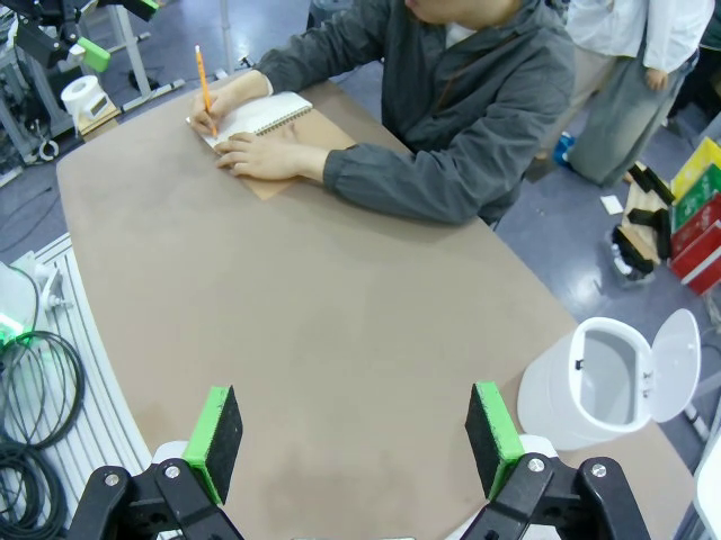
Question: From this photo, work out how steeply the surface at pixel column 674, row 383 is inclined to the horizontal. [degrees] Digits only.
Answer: 76

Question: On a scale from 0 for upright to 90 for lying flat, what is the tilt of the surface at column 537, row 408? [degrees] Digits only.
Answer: 0

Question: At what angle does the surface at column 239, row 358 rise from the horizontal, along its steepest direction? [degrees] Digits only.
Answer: 0

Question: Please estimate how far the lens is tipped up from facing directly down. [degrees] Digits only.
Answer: 31

